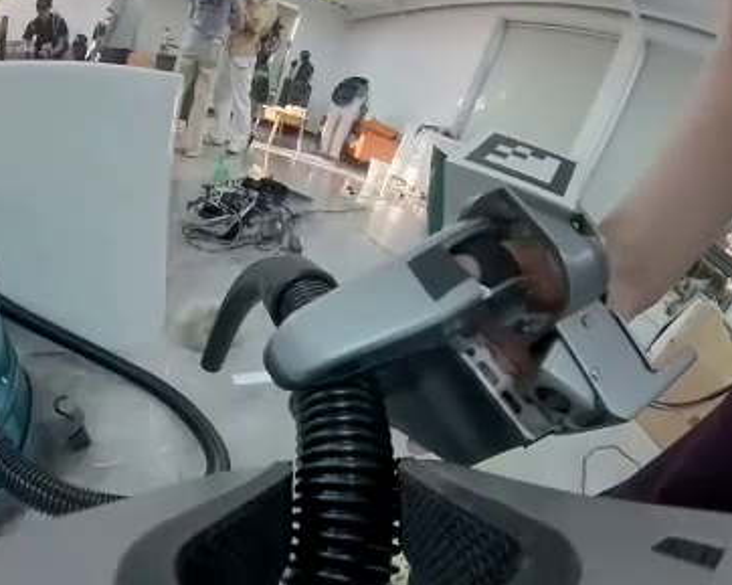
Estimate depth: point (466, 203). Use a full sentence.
Along the camera's viewing axis, point (466, 203) is 5.7 inches out.
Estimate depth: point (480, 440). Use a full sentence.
Along the camera's viewing axis, point (480, 440) is 5.6 inches out.
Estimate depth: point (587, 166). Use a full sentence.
Along the camera's viewing axis, point (587, 166) is 100.1 inches out.
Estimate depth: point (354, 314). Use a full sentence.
Along the camera's viewing axis, point (354, 314) is 4.3 inches out.
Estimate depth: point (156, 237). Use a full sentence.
Along the camera's viewing axis, point (156, 237) is 20.5 inches out.
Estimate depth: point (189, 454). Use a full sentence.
Along the camera's viewing axis, point (189, 454) is 18.1 inches out.
